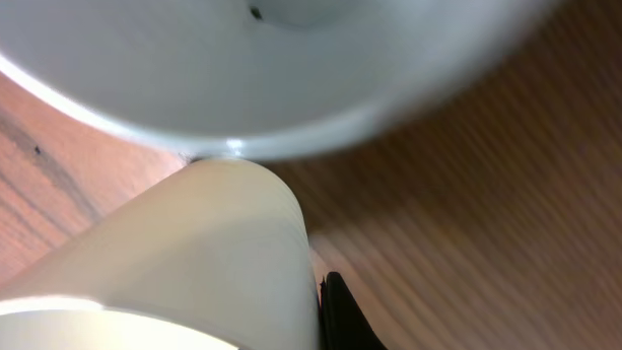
the point at [489, 37] depth from viewpoint (centimetres) ... 10.4
camera depth of the point at [277, 126] (centimetres) ... 12.3
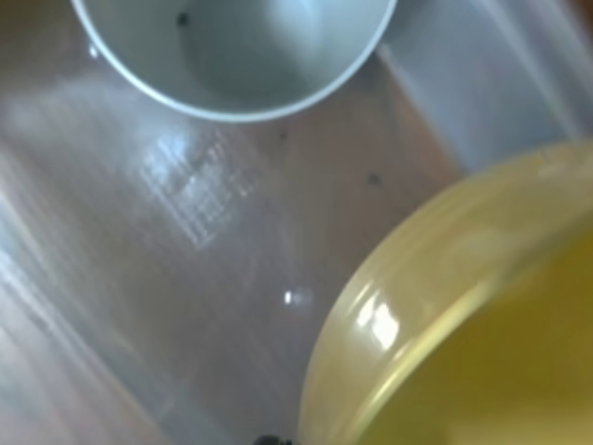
the point at [298, 233] depth from viewpoint (centimetres) ... 24.1
camera depth of the point at [514, 146] (centimetres) ... 24.4
